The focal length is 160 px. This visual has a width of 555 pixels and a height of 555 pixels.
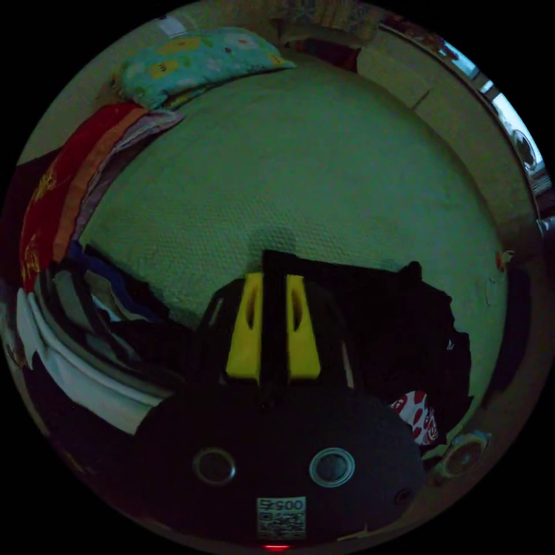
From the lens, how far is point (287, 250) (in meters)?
0.232

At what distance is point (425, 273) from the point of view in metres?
0.261

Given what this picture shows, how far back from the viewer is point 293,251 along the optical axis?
228 millimetres

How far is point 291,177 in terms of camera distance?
0.791 ft

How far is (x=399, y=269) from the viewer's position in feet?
0.885
